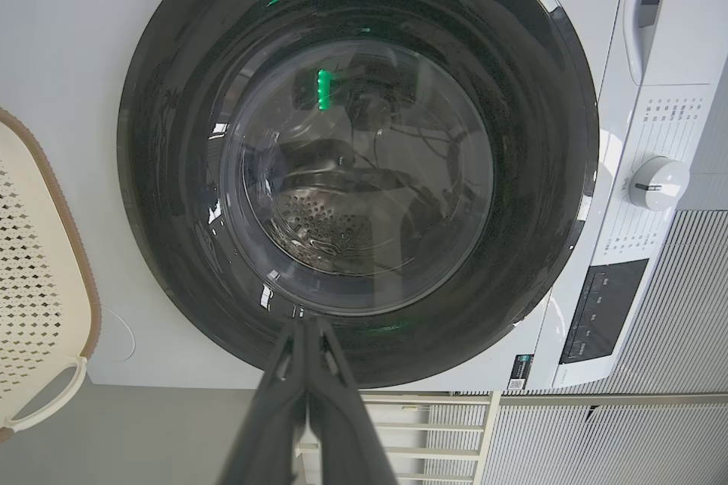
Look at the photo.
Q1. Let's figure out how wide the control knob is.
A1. 48 millimeters.

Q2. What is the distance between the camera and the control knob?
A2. 327 millimeters.

